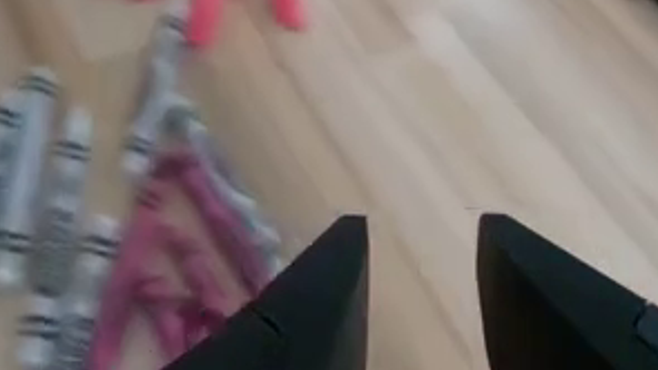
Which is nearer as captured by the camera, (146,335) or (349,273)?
(349,273)

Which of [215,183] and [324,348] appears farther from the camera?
[215,183]

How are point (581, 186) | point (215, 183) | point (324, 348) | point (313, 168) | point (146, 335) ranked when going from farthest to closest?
point (581, 186) > point (313, 168) > point (215, 183) > point (146, 335) > point (324, 348)

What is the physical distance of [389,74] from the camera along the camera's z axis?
1.004 feet

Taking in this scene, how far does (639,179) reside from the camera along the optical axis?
0.31 meters

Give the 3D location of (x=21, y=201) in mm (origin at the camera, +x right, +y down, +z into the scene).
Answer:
(-95, 5, 229)

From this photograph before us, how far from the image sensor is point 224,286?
23.4cm

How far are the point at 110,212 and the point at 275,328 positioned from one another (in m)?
0.18

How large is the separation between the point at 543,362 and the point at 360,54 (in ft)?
0.79

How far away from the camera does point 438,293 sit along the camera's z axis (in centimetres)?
25.3

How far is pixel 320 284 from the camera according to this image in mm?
82

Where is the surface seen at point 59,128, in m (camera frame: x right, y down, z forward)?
(-0.093, -0.020, 0.253)

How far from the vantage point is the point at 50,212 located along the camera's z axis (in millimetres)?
231

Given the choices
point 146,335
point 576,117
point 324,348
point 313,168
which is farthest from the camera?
point 576,117

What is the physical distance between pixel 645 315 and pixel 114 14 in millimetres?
258

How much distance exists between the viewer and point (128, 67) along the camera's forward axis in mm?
274

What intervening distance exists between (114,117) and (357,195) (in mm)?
92

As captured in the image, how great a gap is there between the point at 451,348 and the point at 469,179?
0.07 m

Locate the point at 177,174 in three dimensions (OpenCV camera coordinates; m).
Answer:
(-0.052, -0.004, 0.253)

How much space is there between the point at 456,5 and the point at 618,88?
0.09 m

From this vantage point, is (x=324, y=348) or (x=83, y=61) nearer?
(x=324, y=348)

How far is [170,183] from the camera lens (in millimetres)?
251

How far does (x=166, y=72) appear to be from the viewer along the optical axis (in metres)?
0.28
